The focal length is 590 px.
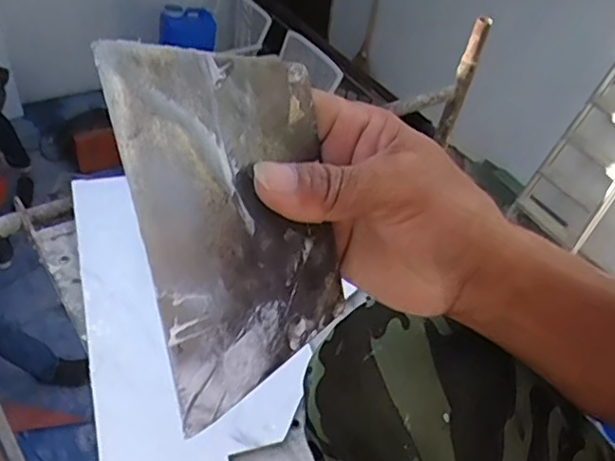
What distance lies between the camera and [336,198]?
23.5 cm

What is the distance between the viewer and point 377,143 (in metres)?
0.255

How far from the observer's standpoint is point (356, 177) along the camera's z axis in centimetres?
23.5

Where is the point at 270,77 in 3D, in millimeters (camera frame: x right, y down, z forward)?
(-15, -63, 240)

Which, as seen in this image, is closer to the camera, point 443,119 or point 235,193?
point 235,193

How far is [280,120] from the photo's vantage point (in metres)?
0.245

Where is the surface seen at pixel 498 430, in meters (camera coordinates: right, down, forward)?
(0.099, 0.104, 0.306)

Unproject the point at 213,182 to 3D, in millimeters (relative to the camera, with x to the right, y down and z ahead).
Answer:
(-36, -18, 223)

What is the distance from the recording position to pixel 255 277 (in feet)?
0.789

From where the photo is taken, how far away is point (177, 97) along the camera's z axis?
0.211 metres

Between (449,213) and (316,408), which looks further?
(316,408)

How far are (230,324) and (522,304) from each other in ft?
0.453

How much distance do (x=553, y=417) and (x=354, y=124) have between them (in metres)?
0.208

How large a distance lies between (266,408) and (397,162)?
59.0 cm

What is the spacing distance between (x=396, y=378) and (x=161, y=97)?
0.593 ft

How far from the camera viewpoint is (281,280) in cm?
25.0

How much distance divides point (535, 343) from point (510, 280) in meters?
0.070

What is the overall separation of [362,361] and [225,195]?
0.134m

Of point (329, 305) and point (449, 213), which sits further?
point (329, 305)

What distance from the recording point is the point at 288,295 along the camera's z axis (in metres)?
0.255

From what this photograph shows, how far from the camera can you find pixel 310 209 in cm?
23.5

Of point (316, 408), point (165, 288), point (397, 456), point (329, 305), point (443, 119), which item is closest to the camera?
point (165, 288)

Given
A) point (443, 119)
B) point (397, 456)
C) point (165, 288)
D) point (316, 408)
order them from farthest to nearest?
1. point (443, 119)
2. point (316, 408)
3. point (397, 456)
4. point (165, 288)
